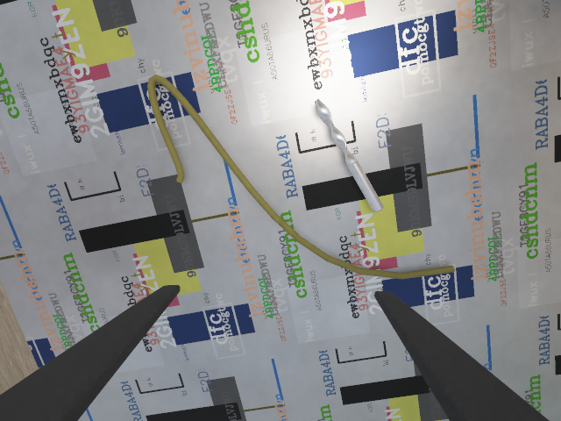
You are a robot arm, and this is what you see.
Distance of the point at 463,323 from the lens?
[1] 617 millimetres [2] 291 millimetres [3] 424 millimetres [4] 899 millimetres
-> 2
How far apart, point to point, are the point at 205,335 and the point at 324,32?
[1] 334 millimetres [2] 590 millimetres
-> 1
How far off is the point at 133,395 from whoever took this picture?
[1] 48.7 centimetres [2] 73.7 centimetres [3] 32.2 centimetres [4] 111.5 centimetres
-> 3
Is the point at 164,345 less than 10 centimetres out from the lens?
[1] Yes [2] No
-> 2
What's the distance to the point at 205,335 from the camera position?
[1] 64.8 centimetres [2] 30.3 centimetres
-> 2
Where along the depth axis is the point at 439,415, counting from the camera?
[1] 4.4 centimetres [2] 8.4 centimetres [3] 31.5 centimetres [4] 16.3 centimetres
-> 3
